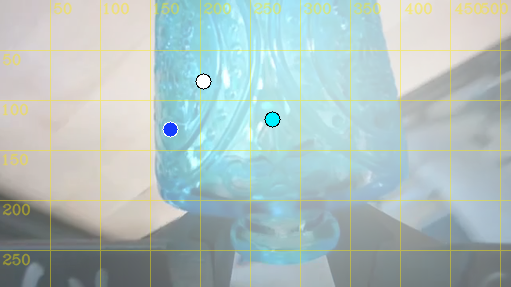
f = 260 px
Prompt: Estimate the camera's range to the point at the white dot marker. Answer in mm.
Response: About 61 mm

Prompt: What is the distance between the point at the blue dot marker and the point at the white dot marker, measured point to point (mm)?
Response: About 14 mm

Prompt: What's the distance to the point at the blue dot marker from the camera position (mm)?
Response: About 63 mm

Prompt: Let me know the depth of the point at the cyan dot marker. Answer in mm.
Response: About 59 mm

